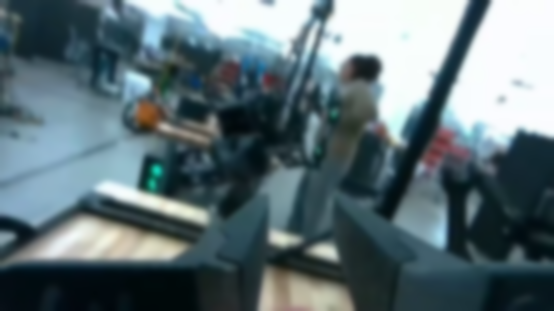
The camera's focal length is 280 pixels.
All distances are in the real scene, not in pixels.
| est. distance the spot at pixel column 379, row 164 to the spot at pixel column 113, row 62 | 5.1 meters |
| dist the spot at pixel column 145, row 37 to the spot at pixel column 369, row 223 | 6.0 meters |
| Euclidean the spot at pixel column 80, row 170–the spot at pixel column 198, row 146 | 1.8 meters |
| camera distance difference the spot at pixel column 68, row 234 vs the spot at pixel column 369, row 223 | 0.5 meters |
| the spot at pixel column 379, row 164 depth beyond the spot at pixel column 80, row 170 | 0.8 meters |
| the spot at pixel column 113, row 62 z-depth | 5.2 meters |
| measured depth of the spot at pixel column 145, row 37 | 5.1 meters |
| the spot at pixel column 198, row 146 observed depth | 1.8 meters |
